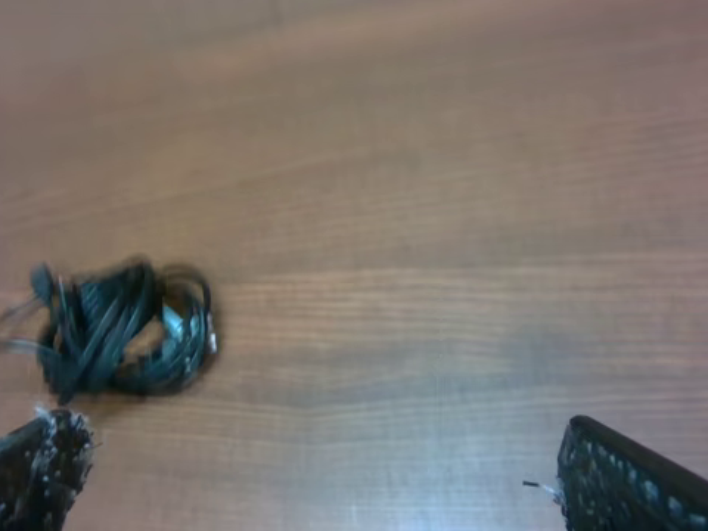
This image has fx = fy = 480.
In the depth comparison of point 304,269 and point 643,421, the closer one is point 643,421.
Seen from the camera, point 264,165 lies at a depth of 40.1 centimeters.
From the viewpoint of this photo, point 162,298 is 30.4 centimeters away.
From the viewpoint of this photo, point 320,422 is 25.8 centimeters away.
Point 522,350 appears at a camera distance of 26.3 centimeters.
